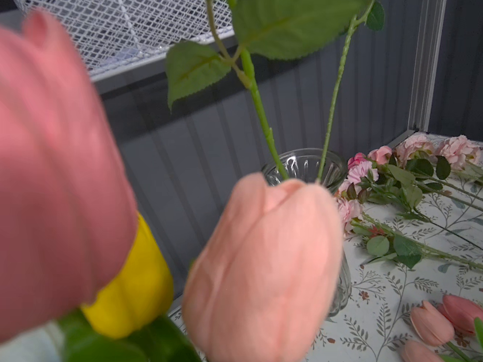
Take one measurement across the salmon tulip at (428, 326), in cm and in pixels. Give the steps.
True size ≈ 3.5 cm
Opposite edges: (419, 336), (441, 314)
Size in pixels = √((441 - 419)² + (336 - 314)²) = 31 px
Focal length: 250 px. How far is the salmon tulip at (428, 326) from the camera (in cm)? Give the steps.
Depth = focal length × true size / size in pixels = 250 × 3.5 / 31 = 28.2 cm
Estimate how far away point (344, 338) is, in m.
0.331
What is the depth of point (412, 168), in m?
0.527
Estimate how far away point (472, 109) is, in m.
0.621
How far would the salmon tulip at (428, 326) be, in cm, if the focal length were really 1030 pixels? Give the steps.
Depth = focal length × true size / size in pixels = 1030 × 3.5 / 31 = 116.3 cm
